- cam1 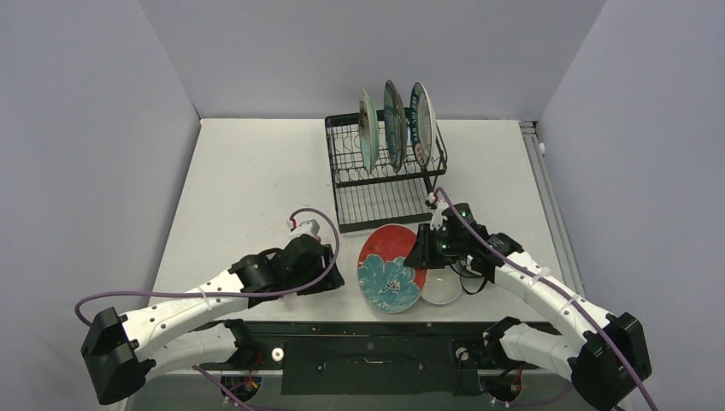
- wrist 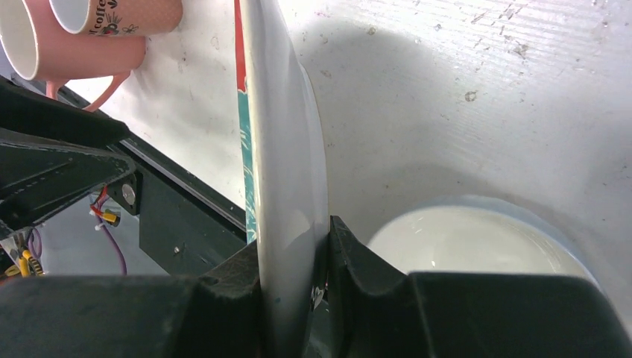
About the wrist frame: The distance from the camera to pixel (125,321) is 0.030 m.
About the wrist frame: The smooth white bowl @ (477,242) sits 0.211 m from the camera.
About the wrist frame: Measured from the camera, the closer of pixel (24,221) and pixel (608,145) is pixel (608,145).
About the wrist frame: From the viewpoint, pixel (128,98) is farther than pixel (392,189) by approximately 0.162 m.
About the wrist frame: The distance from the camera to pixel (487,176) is 0.201 m.
